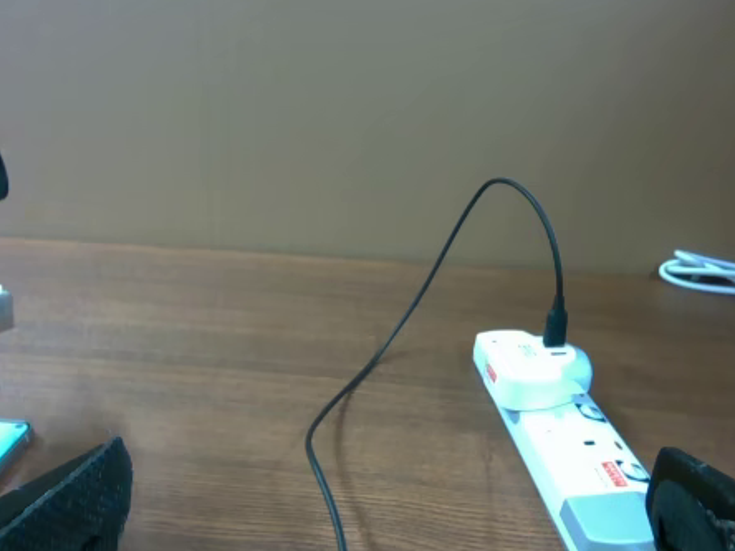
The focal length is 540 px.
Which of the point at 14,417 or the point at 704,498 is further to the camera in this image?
the point at 14,417

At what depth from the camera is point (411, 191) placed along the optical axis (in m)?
0.604

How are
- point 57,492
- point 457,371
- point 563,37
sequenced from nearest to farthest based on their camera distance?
1. point 57,492
2. point 457,371
3. point 563,37

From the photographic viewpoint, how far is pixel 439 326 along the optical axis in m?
0.498

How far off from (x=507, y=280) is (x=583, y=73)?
0.750 ft

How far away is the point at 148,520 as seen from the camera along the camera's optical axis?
299 millimetres

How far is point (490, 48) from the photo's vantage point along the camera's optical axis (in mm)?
534

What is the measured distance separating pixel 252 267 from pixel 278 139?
14.3 cm

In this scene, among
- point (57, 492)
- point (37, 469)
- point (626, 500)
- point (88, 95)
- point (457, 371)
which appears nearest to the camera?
point (57, 492)

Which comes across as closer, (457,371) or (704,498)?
(704,498)

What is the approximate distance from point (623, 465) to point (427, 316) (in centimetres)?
23.8

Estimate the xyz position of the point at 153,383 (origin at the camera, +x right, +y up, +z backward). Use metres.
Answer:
(-0.161, -0.081, -0.411)

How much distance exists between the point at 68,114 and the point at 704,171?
2.288 ft

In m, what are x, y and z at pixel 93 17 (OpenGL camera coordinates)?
(-0.277, 0.262, -0.551)

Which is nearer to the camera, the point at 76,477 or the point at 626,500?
the point at 76,477

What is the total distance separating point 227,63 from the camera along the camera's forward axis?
1.839 ft

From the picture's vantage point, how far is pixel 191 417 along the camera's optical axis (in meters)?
0.377

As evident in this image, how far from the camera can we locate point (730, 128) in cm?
54.5

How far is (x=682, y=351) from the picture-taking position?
1.553 feet

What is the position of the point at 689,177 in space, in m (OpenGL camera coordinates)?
(0.354, 0.107, -0.571)

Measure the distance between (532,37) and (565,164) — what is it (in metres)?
0.137

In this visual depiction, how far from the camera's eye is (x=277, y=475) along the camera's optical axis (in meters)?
0.330

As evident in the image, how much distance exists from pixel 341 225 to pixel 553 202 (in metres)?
0.243
